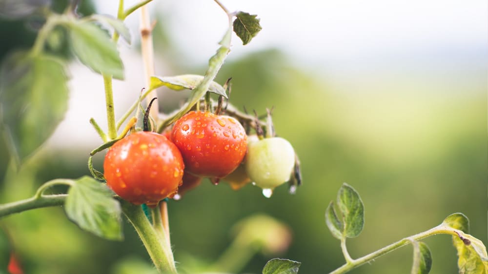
**Report the depth difference of the unripe green tomato located at <270, 162> with respect to the ripe red tomato located at <143, 167>.**
By about 5.2 cm.

**Report the depth difference of the tomato cluster located at <194, 159> with respect to pixel <19, 111>.**
By about 6.8 cm.

**Depth estimate for the green leaf located at <185, 83>, please.**
Maybe 26.8 cm.

**How far does the green stem located at <393, 247> lie from the point of view of this shot?**
26.8 cm from the camera.

**Measure the straight-line distance from the unripe green tomato located at <270, 162> to the tomato cluster located at <194, 159>.**
Around 4.3 cm.

**I need to know: is pixel <253, 25> over 69 cm from the camera? Return a boolean.**
false

**how far away is the green leaf located at <185, 83> from the ripe red tomato located at <143, 167>**
The distance is about 4.0 cm.

